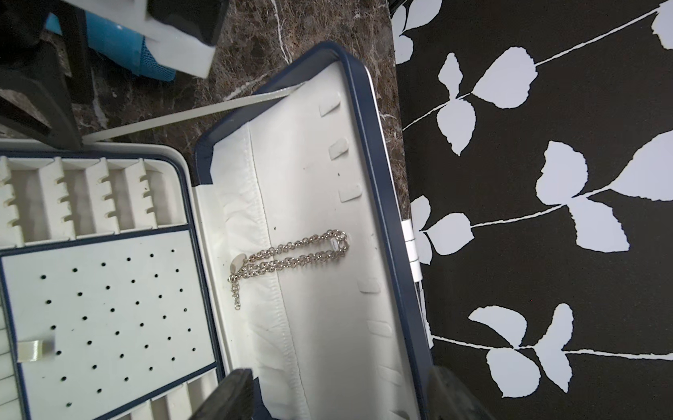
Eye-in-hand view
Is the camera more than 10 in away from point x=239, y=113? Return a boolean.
false
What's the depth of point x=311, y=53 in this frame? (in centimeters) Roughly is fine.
Maybe 16 cm.
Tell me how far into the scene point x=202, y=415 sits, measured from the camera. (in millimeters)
Looks like 67 mm.
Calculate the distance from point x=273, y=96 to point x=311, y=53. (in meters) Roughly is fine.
I get 0.04 m.
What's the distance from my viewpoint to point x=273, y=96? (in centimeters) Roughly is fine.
Its depth is about 19 cm.
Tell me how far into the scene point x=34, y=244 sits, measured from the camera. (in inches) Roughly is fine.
6 in from the camera.
